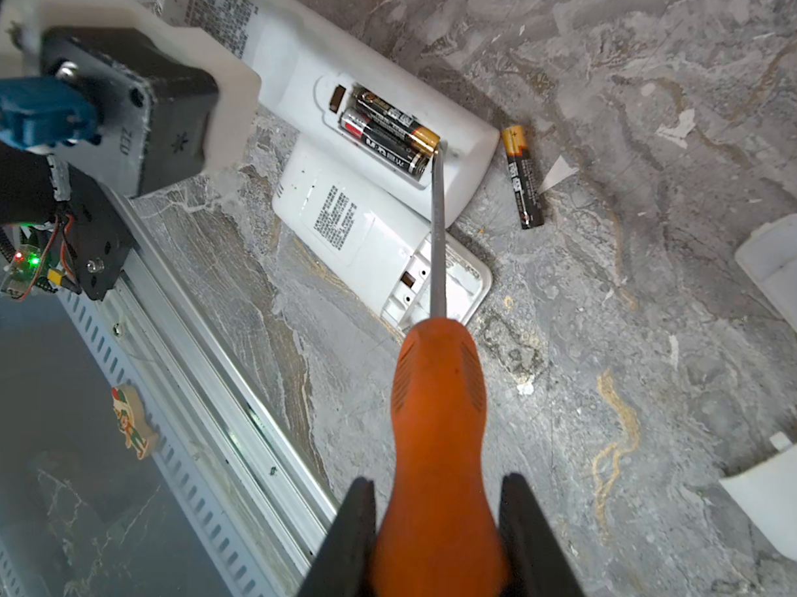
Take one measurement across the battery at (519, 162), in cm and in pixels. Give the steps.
Real size: about 4.3 cm
Endpoints: (511, 126), (534, 226)
Size in the image = sqrt((534 - 511)^2 + (226 - 126)^2) = 103 px
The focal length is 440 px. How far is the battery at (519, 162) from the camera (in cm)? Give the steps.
Distance = focal length * real size / size in the image = 440 * 4.3 / 103 = 18.4 cm
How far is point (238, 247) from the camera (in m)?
0.286
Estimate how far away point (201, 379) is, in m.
0.318
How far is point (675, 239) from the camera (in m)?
0.175
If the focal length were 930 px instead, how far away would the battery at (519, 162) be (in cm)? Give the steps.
Distance = focal length * real size / size in the image = 930 * 4.3 / 103 = 38.8 cm
